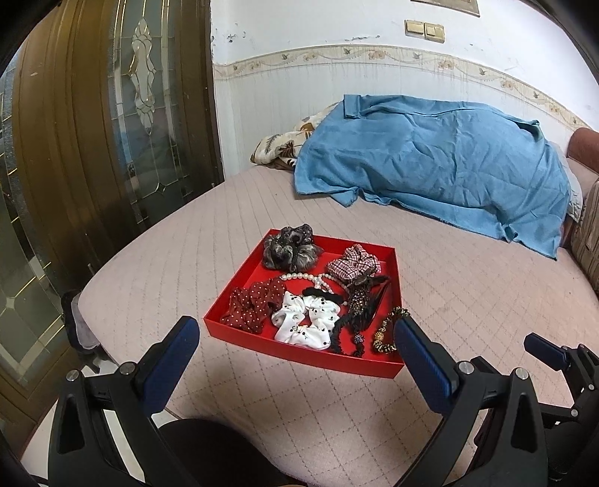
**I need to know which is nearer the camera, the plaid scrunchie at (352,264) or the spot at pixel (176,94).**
plaid scrunchie at (352,264)

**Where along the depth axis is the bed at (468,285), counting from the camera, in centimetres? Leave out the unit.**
34.4

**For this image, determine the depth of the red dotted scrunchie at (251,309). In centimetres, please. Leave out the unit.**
27.4

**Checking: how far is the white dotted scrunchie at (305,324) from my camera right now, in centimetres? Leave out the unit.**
27.6

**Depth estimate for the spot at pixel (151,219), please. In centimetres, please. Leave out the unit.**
86.8

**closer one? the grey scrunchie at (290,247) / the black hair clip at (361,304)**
black hair clip

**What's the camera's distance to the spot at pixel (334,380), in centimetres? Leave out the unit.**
22.6

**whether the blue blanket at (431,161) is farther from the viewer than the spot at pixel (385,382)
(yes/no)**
Yes

